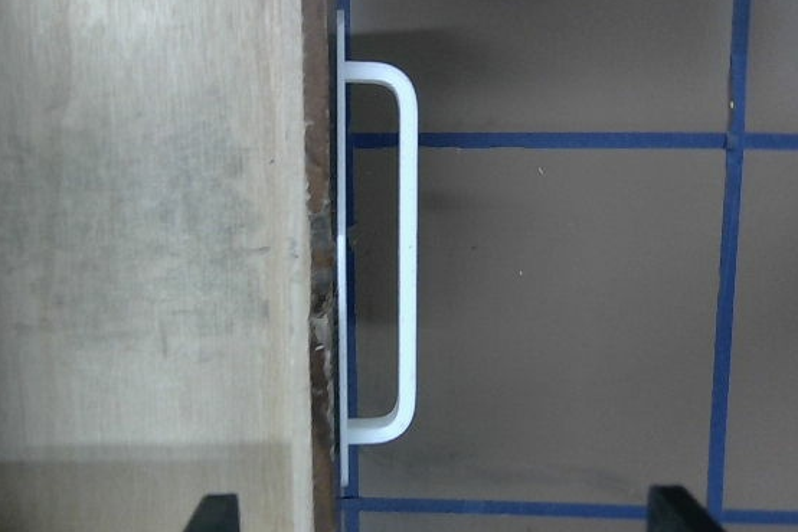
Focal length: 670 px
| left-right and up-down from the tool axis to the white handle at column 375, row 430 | Left 1.9 cm, then down 3.2 cm |
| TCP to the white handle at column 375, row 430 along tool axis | 13.9 cm |
